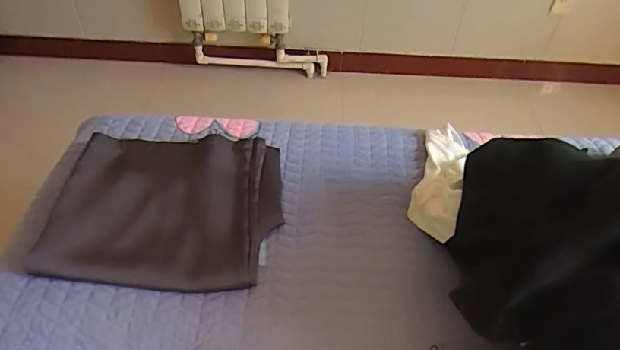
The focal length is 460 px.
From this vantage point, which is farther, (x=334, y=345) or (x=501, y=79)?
(x=501, y=79)

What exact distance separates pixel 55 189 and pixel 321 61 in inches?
56.49

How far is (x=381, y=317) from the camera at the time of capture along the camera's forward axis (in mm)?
644

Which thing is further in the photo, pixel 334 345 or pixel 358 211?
pixel 358 211

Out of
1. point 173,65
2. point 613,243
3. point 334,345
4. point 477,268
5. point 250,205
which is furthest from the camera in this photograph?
point 173,65

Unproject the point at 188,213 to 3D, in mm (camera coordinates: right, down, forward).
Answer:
(-195, 62, 735)

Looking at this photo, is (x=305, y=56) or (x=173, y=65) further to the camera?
(x=173, y=65)

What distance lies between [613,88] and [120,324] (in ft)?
7.193

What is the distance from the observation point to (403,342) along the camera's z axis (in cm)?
61.9

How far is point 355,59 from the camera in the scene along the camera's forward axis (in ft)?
6.645

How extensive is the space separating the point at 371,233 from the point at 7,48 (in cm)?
224.0

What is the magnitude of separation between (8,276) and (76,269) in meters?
0.094

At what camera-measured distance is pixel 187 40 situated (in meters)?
2.057

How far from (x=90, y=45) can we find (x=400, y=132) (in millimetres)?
1856

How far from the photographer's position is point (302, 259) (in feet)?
2.301

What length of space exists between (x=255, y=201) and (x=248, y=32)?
145.5cm

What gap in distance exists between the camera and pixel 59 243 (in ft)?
2.220

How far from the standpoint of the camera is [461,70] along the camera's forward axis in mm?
2066

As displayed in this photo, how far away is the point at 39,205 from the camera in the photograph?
0.746m

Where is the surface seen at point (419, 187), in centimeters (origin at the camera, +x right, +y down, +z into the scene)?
(18.4, 2.1, 76.9)

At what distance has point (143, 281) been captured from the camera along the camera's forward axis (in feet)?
2.162

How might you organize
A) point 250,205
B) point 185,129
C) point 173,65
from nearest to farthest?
point 250,205 → point 185,129 → point 173,65

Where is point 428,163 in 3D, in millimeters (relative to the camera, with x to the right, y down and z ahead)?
(217, -20, 831)
